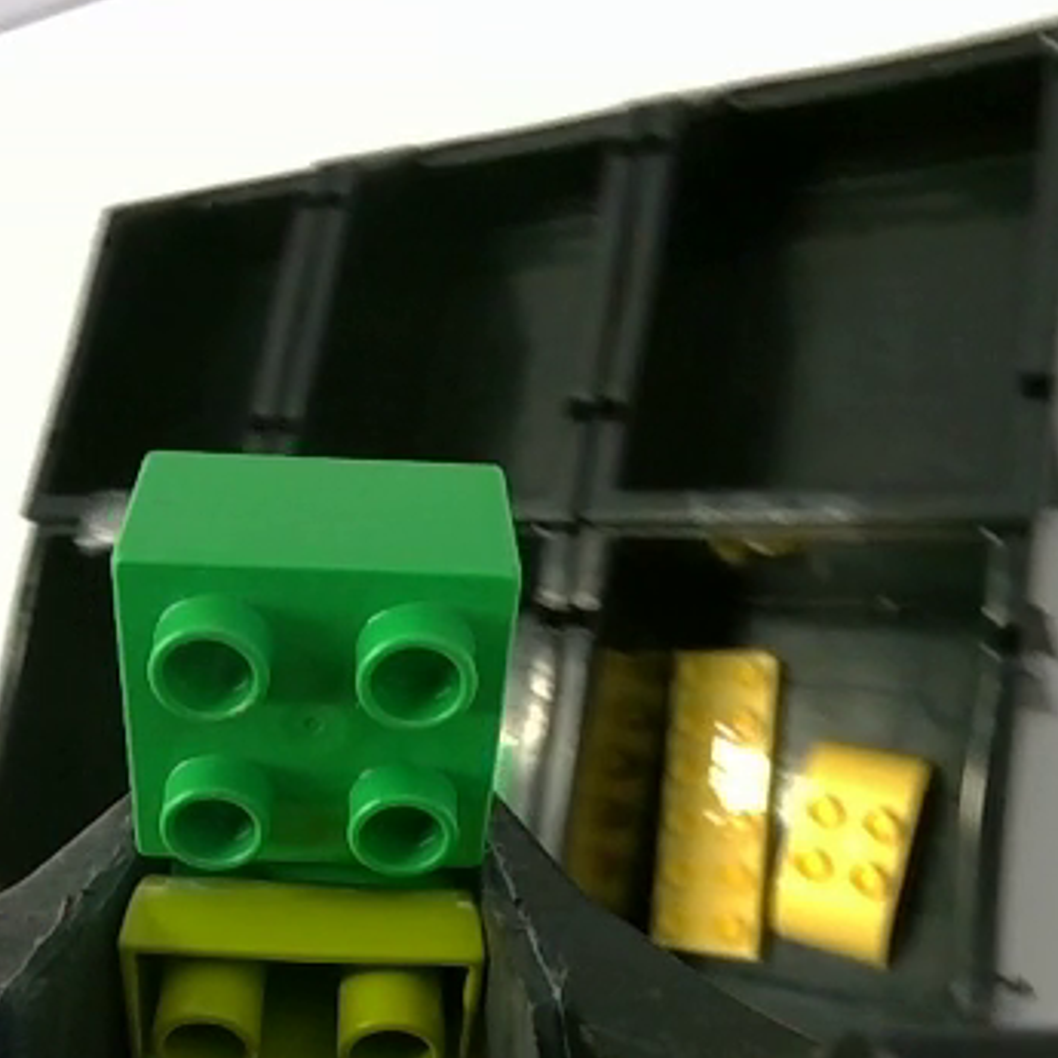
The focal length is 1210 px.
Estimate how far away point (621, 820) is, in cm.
37.3
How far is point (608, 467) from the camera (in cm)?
34.8
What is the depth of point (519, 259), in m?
0.479
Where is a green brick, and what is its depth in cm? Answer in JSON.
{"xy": [317, 608], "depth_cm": 9.8}
